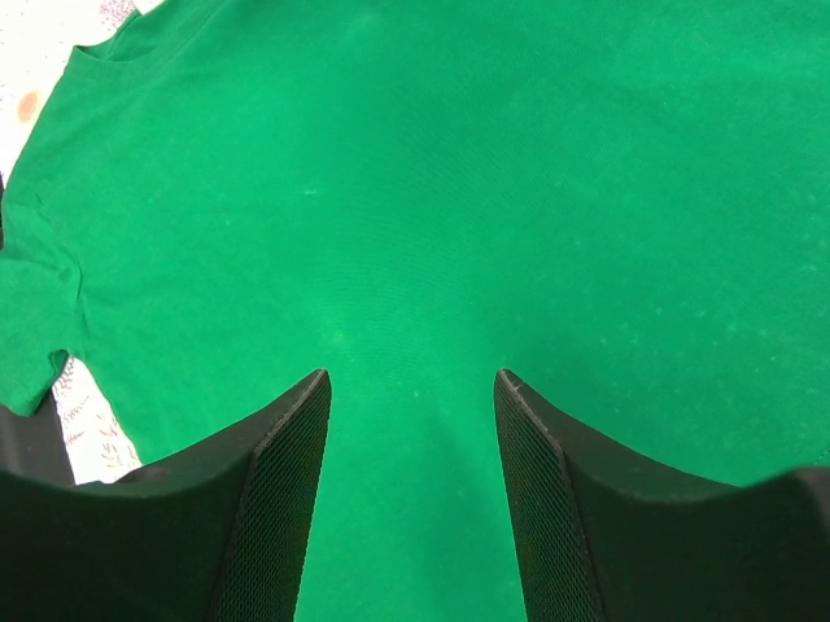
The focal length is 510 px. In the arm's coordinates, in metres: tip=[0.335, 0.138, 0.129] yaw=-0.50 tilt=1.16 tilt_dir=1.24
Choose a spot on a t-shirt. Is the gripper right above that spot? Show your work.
T-shirt: pixel (410, 200)
Spot straight below the gripper: (498, 410)
Offset right in the picture: about -0.046 m
Offset up in the picture: about 0.122 m
Picture right, in the arm's axes = (cos(yaw), sin(yaw)) = (cos(-0.50), sin(-0.50)) = (0.878, -0.479)
Picture up, in the arm's axes = (-sin(yaw), cos(yaw)) = (0.479, 0.878)
Move = offset right * picture right + offset up * picture up = -0.046 * (0.878, -0.479) + 0.122 * (0.479, 0.878) = (0.018, 0.129) m
New position = tip + move = (0.335, 0.138) + (0.018, 0.129) = (0.353, 0.267) m
Length of the move = sqrt(0.018^2 + 0.129^2) = 0.130 m
Lined up (within 0.02 m)? 0.130 >= 0.02, so no
